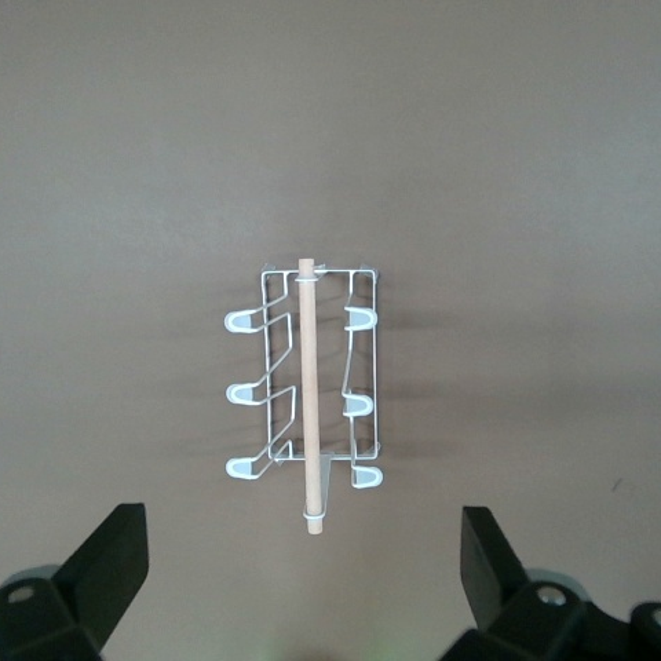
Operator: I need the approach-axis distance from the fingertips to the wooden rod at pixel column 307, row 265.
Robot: Along where the gripper points, the separation between its tips and the wooden rod at pixel column 307, row 265 is 29.9 cm.
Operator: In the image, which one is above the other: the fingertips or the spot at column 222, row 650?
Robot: The fingertips appear above the spot at column 222, row 650 in the image.
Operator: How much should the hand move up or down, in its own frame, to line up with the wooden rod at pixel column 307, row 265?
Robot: The up/down offset of the wooden rod at pixel column 307, row 265 from the tool axis, in the gripper's own frame, is 9.7 cm up.
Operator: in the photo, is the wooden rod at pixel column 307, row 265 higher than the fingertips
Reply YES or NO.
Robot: YES.
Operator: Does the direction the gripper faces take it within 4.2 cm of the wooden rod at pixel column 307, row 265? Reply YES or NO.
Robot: NO
